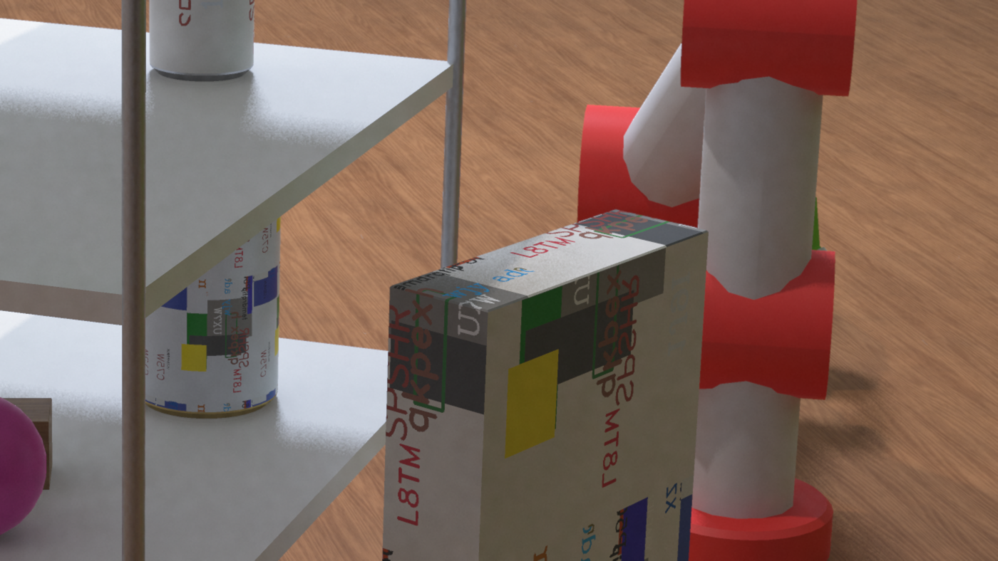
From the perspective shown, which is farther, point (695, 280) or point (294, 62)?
point (294, 62)

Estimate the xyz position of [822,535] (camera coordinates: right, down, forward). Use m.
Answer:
(0.197, 0.155, 1.752)

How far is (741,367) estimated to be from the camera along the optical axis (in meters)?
1.711

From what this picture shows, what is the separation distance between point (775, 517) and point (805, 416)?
0.962 feet

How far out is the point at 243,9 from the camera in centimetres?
145.3

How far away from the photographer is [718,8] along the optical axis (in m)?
1.634

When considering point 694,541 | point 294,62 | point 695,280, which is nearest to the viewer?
point 695,280

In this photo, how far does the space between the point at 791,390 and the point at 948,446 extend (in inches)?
11.82

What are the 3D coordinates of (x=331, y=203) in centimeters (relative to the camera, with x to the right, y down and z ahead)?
(-14.7, -6.8, 253.0)

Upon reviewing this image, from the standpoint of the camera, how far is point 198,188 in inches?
49.59

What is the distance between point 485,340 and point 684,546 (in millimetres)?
228

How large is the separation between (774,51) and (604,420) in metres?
0.369

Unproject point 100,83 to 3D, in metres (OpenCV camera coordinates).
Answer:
(-0.200, -0.099, 1.443)

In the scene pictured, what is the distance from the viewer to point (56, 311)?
111.6 cm

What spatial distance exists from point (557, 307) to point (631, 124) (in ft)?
1.777

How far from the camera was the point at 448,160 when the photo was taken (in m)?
1.533

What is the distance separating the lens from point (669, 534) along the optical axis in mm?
1415

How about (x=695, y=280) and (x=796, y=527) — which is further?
(x=796, y=527)

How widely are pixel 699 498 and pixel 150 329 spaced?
0.437 m

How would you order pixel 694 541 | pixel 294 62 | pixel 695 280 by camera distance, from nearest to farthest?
pixel 695 280 < pixel 294 62 < pixel 694 541

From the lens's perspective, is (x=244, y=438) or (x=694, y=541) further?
(x=694, y=541)

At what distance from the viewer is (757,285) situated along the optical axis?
1700 mm

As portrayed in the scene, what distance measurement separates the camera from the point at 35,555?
1.282 meters
